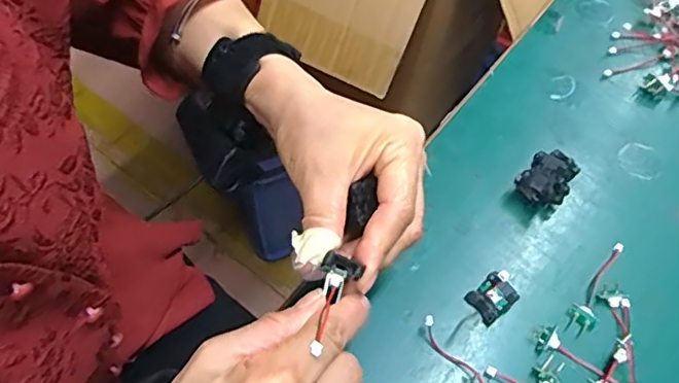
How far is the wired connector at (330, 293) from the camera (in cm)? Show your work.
Opposite edges: (336, 273), (316, 357)
Actual size: about 3.8 cm
Apparent size = sqrt((336 - 316)^2 + (357 - 273)^2) = 86 px
Focal length: about 580 px
Distance = focal length * actual size / apparent size = 580 * 3.8 / 86 = 25.6 cm
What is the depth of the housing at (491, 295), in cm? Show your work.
Opposite edges: (469, 304), (508, 272)
Actual size: about 2.9 cm
Apparent size = sqrt((508 - 469)^2 + (304 - 272)^2) = 50 px
Distance = focal length * actual size / apparent size = 580 * 2.9 / 50 = 33.6 cm
